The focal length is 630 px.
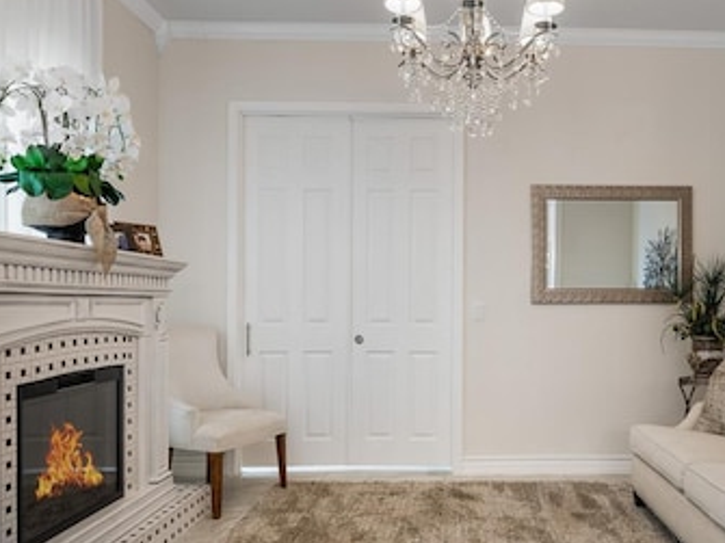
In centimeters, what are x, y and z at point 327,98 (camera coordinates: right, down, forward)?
(-19, -115, 447)

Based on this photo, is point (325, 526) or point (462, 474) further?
point (462, 474)

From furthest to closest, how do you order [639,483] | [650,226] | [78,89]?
[650,226] → [639,483] → [78,89]

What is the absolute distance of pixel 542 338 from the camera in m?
4.16

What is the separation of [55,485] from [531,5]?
2542 mm

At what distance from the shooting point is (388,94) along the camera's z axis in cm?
439

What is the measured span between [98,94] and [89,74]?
96 cm

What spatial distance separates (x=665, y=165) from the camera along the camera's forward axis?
411 cm

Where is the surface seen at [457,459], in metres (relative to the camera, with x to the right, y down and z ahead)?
(0.66, 1.29, 4.20)

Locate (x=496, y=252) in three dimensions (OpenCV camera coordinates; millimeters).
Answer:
(932, -130, 4248)

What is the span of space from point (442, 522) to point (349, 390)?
137 cm

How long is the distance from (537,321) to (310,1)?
97.1 inches

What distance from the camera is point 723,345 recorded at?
11.7 ft

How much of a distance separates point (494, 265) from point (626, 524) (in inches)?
74.1

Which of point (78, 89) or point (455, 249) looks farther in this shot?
point (455, 249)

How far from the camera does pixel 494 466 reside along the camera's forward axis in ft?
13.6

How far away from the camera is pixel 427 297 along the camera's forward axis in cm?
436

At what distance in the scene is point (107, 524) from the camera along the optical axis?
2.82m

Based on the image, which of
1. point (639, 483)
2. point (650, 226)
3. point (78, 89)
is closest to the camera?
point (78, 89)

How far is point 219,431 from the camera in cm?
361

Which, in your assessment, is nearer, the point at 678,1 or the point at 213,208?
the point at 678,1

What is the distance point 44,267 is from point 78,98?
0.64 meters

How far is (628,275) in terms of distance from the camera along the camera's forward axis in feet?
13.4
